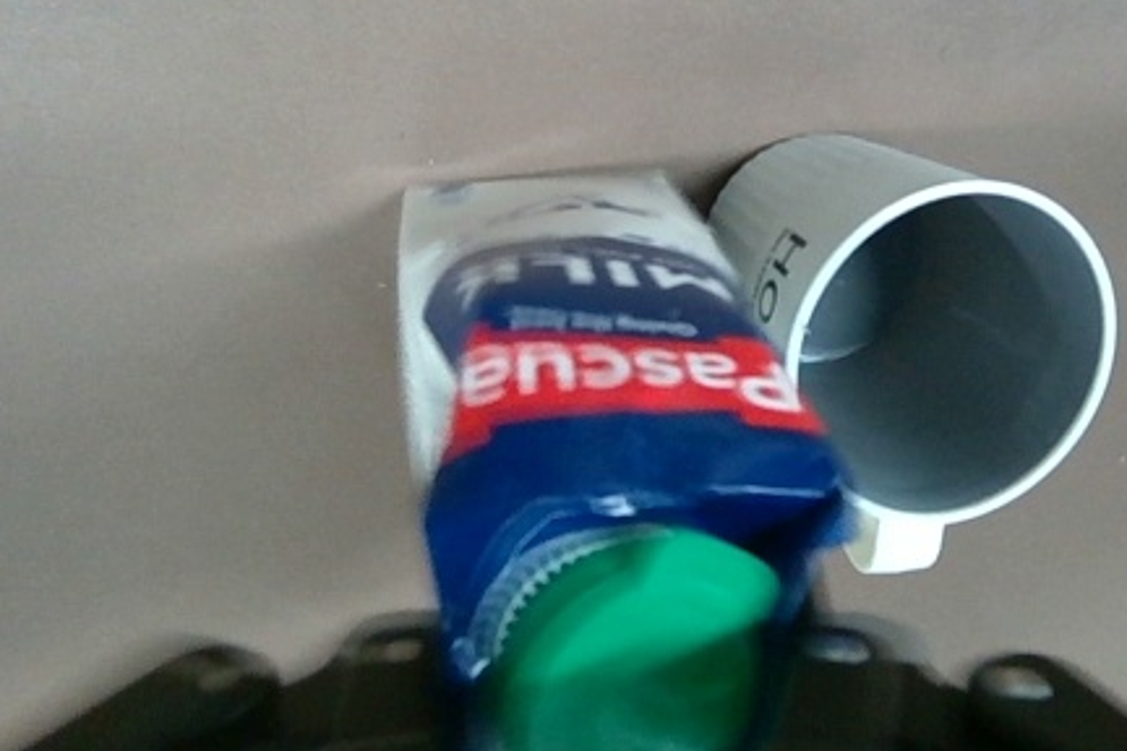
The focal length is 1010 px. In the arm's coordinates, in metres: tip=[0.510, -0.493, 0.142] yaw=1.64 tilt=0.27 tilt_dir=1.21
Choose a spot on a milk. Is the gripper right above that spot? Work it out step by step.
Milk: pixel (616, 374)
Going straight down, the gripper lands at: (562, 344)
Gap right in the picture ≈ -0.007 m (measured parallel to the ground, though from here the point appears right of the landing spot)
Gap up in the picture ≈ 0.048 m (measured parallel to the ground, though from here the point appears below the landing spot)
Picture right, in the arm's axes = (cos(yaw), sin(yaw)) = (cos(1.64), sin(1.64)) = (-0.069, 0.998)
Picture up, in the arm's axes = (-sin(yaw), cos(yaw)) = (-0.998, -0.069)
Move = gap right × picture right + gap up × picture up = -0.007 × (-0.069, 0.998) + 0.048 × (-0.998, -0.069) = (-0.047, -0.010) m
New position = tip + move = (0.510, -0.493) + (-0.047, -0.010) = (0.463, -0.503) m
Distance to move = √((-0.047)² + (-0.010)²) = 0.048 m
Lined up (within 0.02 m)? 0.048 ≥ 0.02, so no
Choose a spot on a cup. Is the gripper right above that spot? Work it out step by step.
Cup: pixel (943, 348)
Going straight down, the gripper lands at: (562, 344)
Gap right in the picture ≈ 0.104 m
Gap up in the picture ≈ 0.002 m
Picture right, in the arm's axes = (cos(yaw), sin(yaw)) = (cos(1.64), sin(1.64)) = (-0.069, 0.998)
Picture up, in the arm's axes = (-sin(yaw), cos(yaw)) = (-0.998, -0.069)
Move = gap right × picture right + gap up × picture up = 0.104 × (-0.069, 0.998) + 0.002 × (-0.998, -0.069) = (-0.009, 0.104) m
New position = tip + move = (0.510, -0.493) + (-0.009, 0.104) = (0.501, -0.389) m
Distance to move = √((-0.009)² + 0.104²) = 0.104 m
Lined up (within 0.02 m)? 0.104 ≥ 0.02, so no
